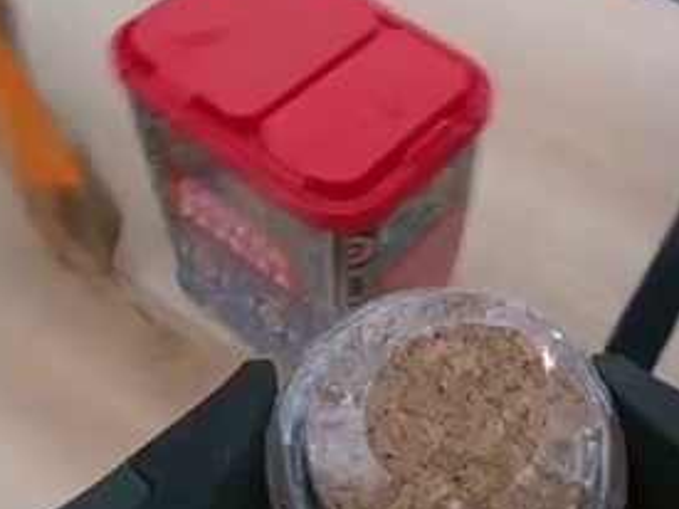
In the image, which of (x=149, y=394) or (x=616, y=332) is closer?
(x=616, y=332)

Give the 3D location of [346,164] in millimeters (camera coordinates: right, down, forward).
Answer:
(1, -16, 140)

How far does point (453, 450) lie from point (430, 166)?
0.255 feet

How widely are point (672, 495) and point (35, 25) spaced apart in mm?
261

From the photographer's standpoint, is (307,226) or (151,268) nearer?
(307,226)

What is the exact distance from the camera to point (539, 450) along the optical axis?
0.080 meters

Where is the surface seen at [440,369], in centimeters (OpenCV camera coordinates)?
(1.1, 1.2, 8.5)

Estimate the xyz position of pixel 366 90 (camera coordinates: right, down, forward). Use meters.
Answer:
(0.005, -0.030, 0.149)

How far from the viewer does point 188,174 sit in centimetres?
16.5

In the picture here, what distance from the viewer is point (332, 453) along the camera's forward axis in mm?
82

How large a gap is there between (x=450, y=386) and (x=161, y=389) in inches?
11.64

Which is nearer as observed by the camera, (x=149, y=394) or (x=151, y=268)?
(x=151, y=268)

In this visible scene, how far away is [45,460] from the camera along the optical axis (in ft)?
1.121

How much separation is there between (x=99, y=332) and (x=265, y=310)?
21.4cm

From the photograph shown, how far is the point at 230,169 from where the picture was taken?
15.1 cm

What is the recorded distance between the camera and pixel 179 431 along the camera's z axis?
8.1cm

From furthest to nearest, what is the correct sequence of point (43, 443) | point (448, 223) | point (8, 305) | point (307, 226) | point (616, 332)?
point (8, 305) → point (43, 443) → point (616, 332) → point (448, 223) → point (307, 226)

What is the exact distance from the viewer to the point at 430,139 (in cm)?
14.8

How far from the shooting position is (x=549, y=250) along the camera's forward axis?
0.227 metres

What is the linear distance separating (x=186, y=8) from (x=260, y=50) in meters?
0.019

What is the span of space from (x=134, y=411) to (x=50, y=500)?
49mm

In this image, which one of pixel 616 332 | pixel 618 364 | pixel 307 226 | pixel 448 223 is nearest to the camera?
pixel 618 364

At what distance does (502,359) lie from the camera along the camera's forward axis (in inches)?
3.35
